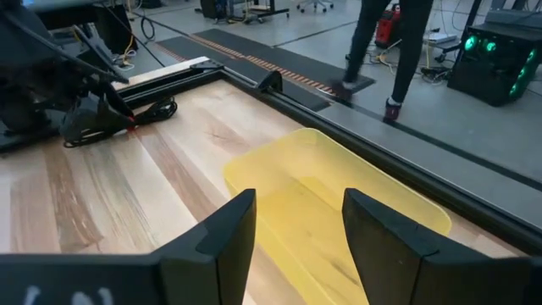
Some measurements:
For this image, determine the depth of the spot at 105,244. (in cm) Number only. 29.8
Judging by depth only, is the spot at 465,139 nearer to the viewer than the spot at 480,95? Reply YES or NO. YES
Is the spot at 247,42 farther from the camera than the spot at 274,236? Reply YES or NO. YES
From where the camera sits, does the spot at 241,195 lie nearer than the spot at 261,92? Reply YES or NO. YES
